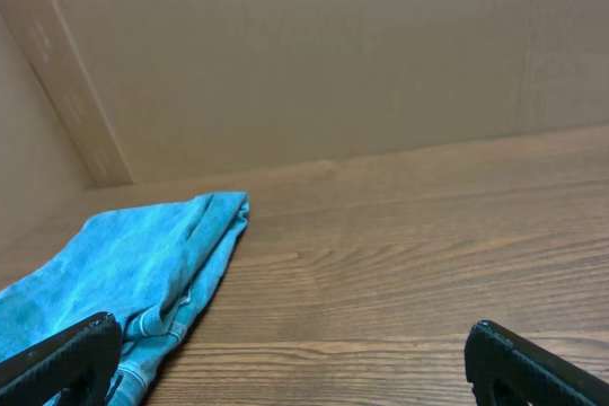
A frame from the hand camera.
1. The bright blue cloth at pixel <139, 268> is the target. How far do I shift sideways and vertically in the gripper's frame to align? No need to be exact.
6 inches left, 6 inches down
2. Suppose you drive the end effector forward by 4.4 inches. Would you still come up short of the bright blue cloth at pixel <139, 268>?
yes
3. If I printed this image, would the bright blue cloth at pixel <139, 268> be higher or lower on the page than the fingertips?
higher
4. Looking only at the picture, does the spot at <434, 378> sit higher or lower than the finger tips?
lower
